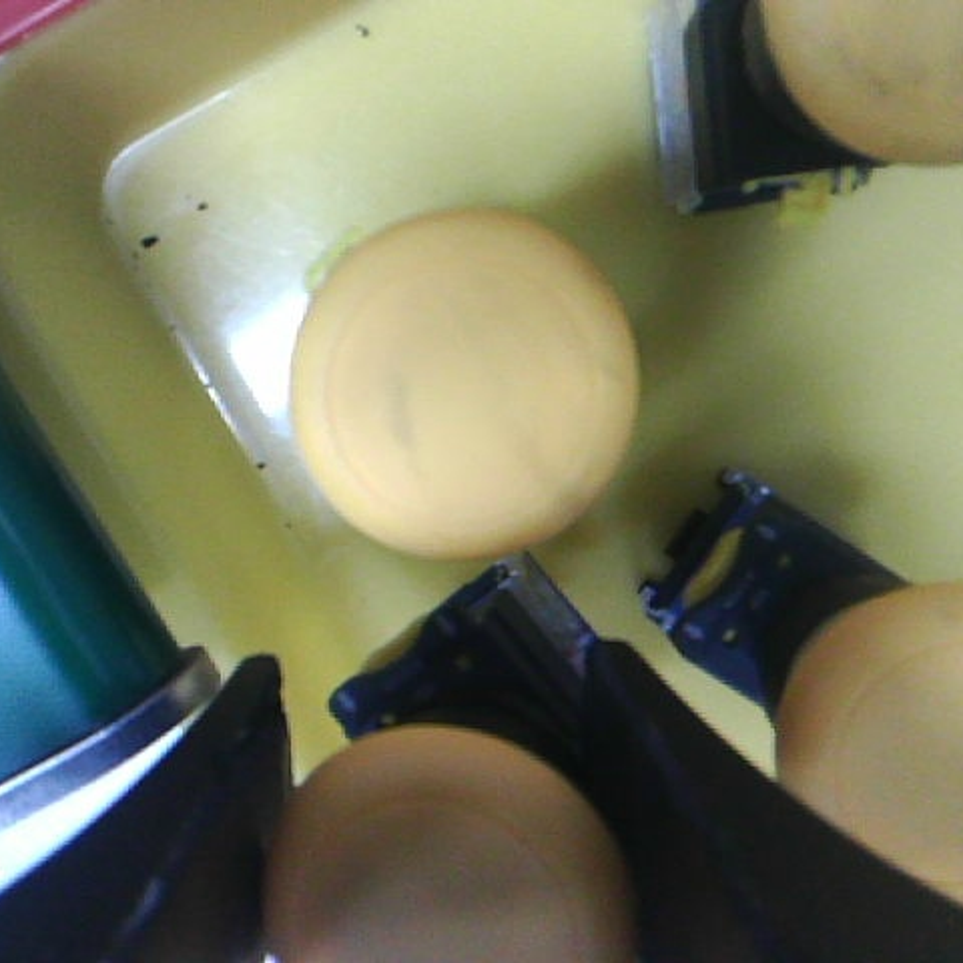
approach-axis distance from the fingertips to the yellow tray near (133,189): 8 centimetres
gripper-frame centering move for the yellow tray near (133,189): left: 6 centimetres and up: 5 centimetres
